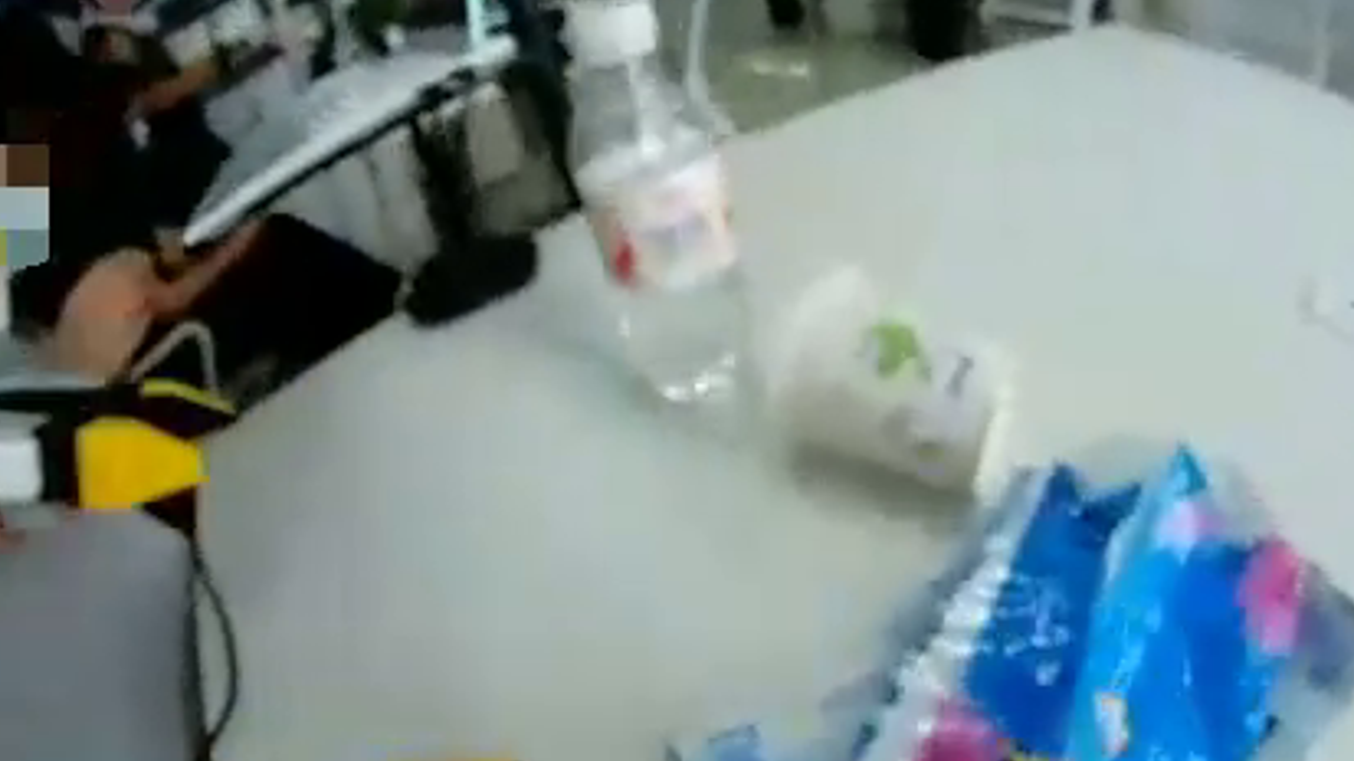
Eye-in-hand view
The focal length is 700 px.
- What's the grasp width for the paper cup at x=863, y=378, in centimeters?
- About 5.3 cm, judging by the image.
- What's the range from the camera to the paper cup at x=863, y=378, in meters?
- Approximately 0.232 m.
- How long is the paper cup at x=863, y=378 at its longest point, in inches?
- I'd put the paper cup at x=863, y=378 at 3.3 in.
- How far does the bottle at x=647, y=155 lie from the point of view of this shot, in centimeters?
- Around 23.6 cm.
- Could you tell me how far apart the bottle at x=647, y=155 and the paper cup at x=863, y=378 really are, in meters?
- I'd say 0.113 m.
